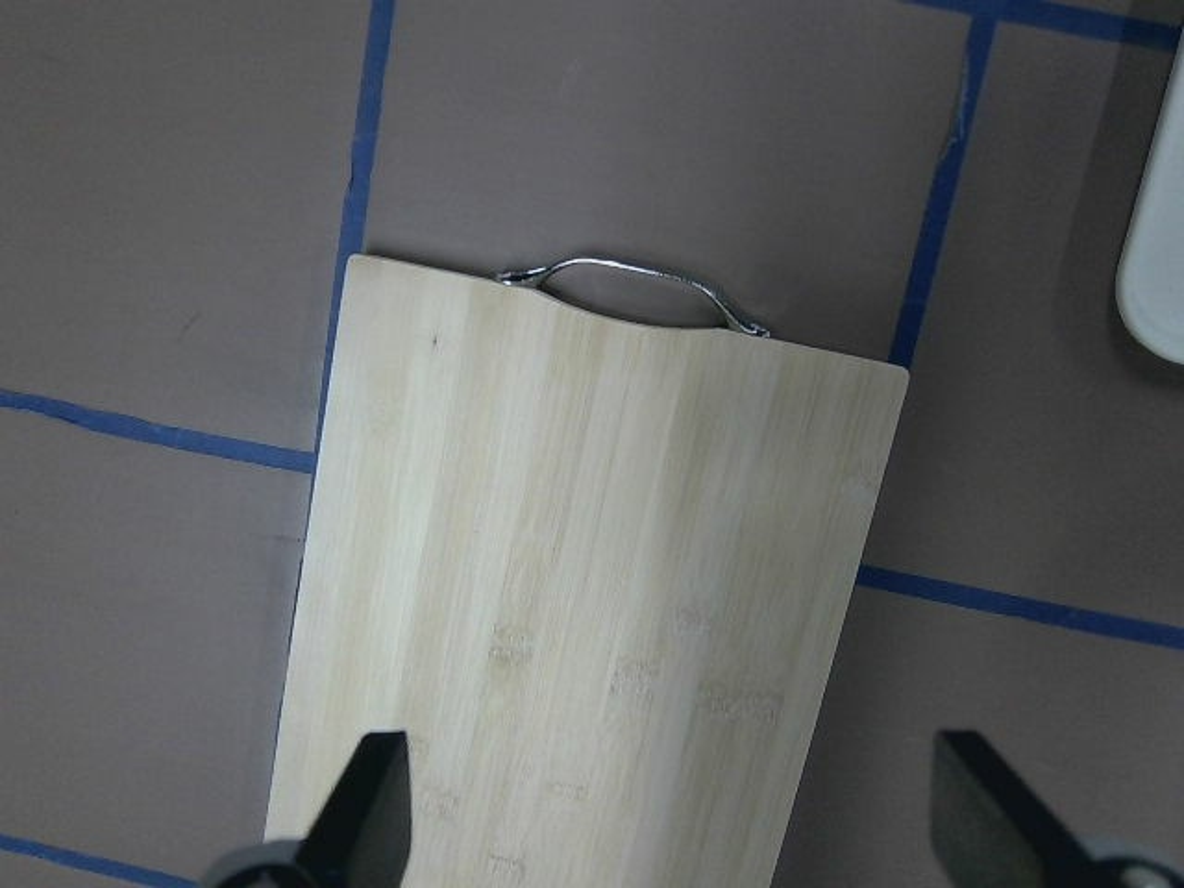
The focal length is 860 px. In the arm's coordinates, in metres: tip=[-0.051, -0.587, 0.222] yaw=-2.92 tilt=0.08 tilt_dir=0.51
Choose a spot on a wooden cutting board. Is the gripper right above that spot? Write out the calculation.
Wooden cutting board: at (589, 526)
Going straight down, the gripper lands at: (665, 513)
Offset right in the image ≈ -0.033 m
Offset up in the image ≈ -0.006 m
Image right, in the arm's axes = (cos(yaw), sin(yaw)) = (cos(-2.92), sin(-2.92)) = (-0.976, -0.220)
Image up, in the arm's axes = (-sin(yaw), cos(yaw)) = (0.220, -0.976)
Move = offset right · image right + offset up · image up = -0.033 · (-0.976, -0.220) + (-0.006) · (0.220, -0.976) = (0.031, 0.013) m
New position = tip + move = (-0.051, -0.587) + (0.031, 0.013) = (-0.020, -0.574) m
Distance to move = √(0.031² + 0.013²) = 0.034 m
Lined up (within 0.02 m)? 0.034 ≥ 0.02, so no
